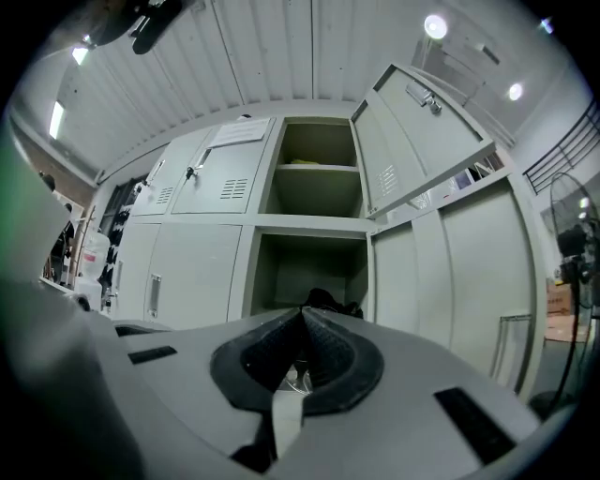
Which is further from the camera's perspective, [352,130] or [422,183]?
[352,130]

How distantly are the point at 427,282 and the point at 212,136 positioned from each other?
0.768m

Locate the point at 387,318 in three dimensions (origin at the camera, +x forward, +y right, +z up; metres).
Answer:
(0.207, 0.150, -0.139)

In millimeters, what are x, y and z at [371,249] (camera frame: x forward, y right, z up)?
(269, 141, -22)

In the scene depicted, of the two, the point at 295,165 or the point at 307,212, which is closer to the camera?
the point at 295,165

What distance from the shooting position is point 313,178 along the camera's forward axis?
451mm

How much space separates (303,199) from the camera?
0.548 meters

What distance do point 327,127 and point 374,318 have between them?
62.9 centimetres

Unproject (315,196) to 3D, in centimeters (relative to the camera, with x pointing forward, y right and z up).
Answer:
(53.2, 5.1, 16.4)

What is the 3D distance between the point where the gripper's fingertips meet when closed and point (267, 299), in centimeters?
47.2

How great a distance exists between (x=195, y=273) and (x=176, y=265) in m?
0.069

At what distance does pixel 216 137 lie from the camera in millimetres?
432

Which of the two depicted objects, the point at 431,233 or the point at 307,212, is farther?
the point at 307,212

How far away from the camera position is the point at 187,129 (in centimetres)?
119.1

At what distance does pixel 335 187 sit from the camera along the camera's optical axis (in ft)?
1.571

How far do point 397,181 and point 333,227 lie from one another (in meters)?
0.161

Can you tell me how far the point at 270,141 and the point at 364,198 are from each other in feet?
1.108

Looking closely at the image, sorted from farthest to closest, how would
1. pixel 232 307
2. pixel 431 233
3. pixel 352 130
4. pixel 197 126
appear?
pixel 197 126
pixel 352 130
pixel 232 307
pixel 431 233

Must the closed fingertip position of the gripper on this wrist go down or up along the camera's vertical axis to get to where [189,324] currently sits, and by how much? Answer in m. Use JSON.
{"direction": "down", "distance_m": 0.139}

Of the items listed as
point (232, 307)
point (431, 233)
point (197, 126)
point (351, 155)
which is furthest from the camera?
point (197, 126)

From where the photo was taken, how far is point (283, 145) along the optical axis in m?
0.536

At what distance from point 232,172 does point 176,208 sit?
20.3 cm

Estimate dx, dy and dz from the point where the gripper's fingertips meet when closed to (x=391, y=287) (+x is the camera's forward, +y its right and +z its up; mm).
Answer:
(110, 163, -32)

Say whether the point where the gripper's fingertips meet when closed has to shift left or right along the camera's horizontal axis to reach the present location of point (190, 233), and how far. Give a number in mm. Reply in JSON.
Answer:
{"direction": "left", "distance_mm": 275}

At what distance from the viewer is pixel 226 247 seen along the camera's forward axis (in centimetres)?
28.9

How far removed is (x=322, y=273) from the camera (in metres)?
0.659

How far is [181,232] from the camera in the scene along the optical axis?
308 mm
